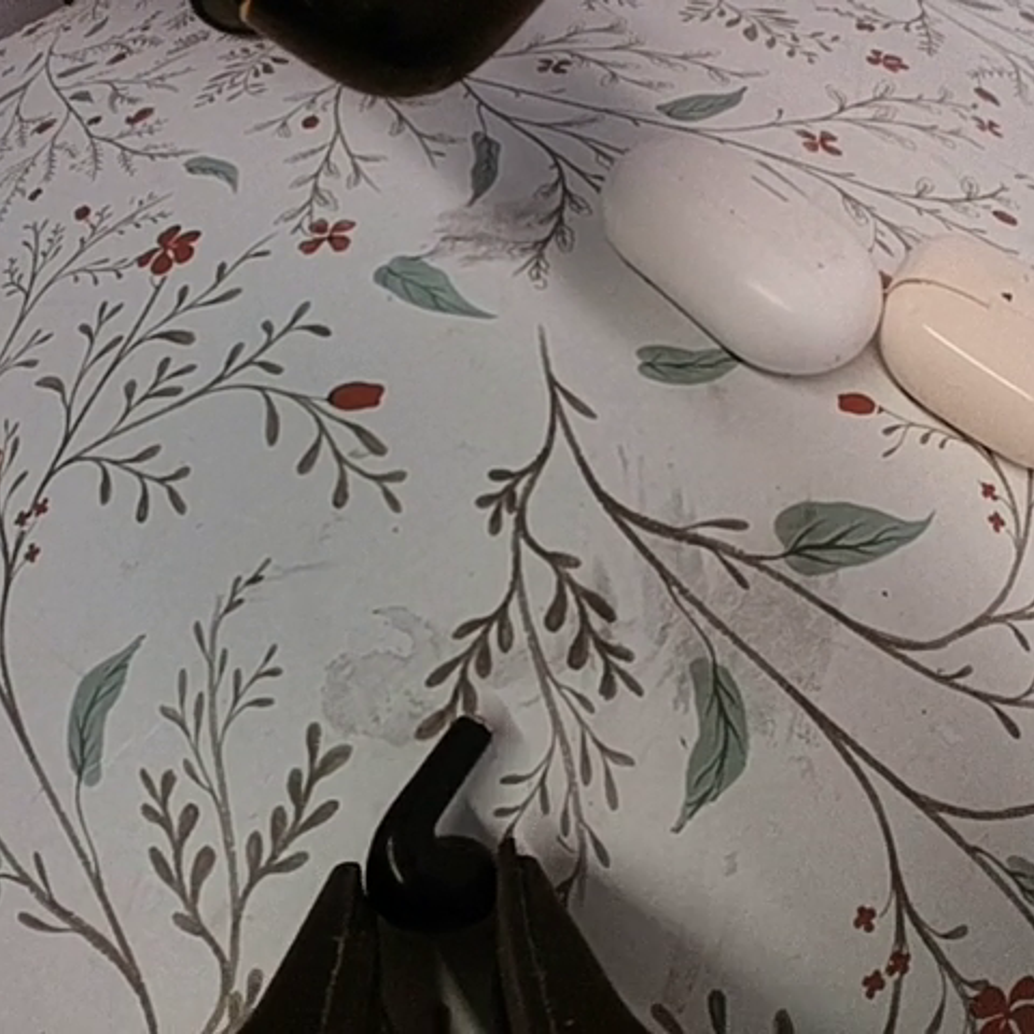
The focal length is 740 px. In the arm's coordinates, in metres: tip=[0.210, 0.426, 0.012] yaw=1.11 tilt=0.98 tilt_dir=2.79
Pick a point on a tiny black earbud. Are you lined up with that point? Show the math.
Tiny black earbud: at (429, 884)
Going straight down, the gripper lands at: (434, 888)
Offset right in the picture ≈ 0.000 m
Offset up in the picture ≈ 0.001 m
Picture right, in the arm's axes = (cos(yaw), sin(yaw)) = (cos(1.11), sin(1.11)) = (0.445, 0.896)
Picture up, in the arm's axes = (-sin(yaw), cos(yaw)) = (-0.896, 0.445)
Move = offset right × picture right + offset up × picture up = 0.000 × (0.445, 0.896) + 0.001 × (-0.896, 0.445) = (-0.001, 0.000) m
Target = tip + move = (0.210, 0.426) + (-0.001, 0.000) = (0.209, 0.426) m
Distance to move = √((-0.001)² + 0.000²) = 0.001 m
Lined up (within 0.02 m)? 0.001 < 0.02, so yes
